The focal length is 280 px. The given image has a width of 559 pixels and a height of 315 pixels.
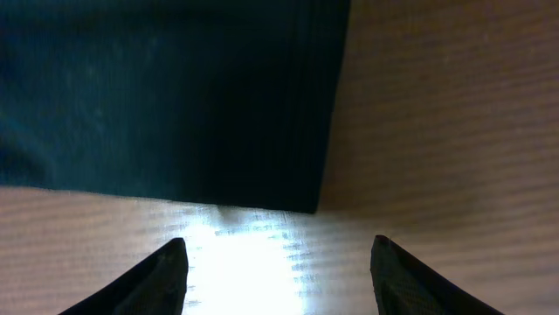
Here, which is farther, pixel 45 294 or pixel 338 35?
pixel 45 294

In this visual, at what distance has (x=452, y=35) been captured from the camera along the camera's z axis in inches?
4.21

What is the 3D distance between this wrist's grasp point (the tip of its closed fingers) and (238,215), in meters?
0.032

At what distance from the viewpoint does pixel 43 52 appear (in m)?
0.114

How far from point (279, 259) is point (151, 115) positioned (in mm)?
81

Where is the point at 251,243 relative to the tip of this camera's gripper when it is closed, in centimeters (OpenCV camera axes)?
(-1.1, 0.3, 2.8)

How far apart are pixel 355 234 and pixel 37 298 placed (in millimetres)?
149

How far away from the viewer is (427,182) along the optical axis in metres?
0.116

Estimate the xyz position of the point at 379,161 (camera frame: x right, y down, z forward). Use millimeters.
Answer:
(42, 2, 115)

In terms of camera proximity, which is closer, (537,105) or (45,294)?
(537,105)

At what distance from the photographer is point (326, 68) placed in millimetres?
111

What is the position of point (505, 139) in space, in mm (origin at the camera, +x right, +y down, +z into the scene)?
(91, -7, 112)

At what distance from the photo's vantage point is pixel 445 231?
0.388 ft

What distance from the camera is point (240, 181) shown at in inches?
4.68

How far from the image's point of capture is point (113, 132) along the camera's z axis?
11.8 cm

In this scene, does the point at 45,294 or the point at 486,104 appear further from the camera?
the point at 45,294

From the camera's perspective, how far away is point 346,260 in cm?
12.2

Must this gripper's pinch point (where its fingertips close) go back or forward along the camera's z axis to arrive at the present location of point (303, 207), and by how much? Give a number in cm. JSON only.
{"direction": "forward", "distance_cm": 2.5}

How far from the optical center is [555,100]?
0.357 ft

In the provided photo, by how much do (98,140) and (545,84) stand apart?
0.180 m

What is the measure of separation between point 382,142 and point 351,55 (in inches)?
1.43

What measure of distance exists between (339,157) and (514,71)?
74mm

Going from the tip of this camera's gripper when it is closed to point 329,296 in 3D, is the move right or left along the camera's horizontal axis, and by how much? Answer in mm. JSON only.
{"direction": "right", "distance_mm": 24}

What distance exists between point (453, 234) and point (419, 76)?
6.7 cm

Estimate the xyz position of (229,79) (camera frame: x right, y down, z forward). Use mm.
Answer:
(-19, -31, 113)
